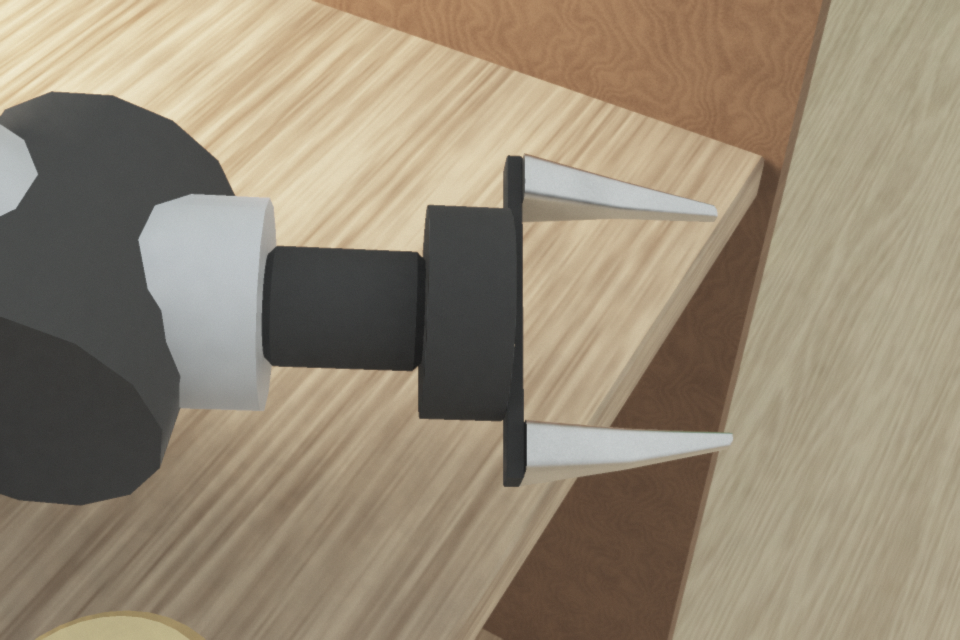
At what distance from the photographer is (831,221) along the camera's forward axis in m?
1.620

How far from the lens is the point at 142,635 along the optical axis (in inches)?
13.92

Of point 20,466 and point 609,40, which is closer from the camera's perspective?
point 20,466

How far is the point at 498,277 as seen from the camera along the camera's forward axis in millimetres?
412

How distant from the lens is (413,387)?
1.834 feet

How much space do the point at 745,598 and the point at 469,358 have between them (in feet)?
2.988

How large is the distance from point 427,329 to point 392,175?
0.263 m

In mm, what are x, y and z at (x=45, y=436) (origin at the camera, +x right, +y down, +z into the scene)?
(-142, 38, 406)

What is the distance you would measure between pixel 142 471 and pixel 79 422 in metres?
0.029

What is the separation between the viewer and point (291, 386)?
1.834ft

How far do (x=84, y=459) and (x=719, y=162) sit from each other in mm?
387

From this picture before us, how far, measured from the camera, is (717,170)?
663mm

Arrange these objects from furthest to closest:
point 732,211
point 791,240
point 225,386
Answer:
point 791,240 → point 732,211 → point 225,386

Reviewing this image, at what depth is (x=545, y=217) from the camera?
1.542ft

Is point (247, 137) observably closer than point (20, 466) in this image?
No

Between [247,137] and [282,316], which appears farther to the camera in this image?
[247,137]

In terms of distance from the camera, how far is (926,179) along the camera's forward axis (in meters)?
1.678

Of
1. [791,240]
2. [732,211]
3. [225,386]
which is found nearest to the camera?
[225,386]

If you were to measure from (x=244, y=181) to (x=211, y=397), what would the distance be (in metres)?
0.254

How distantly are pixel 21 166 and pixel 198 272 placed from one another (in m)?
0.067

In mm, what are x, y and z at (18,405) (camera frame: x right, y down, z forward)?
(-147, 27, 395)

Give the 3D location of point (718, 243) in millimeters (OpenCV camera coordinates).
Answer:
(124, -40, 645)

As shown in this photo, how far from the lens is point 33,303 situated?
1.218 ft
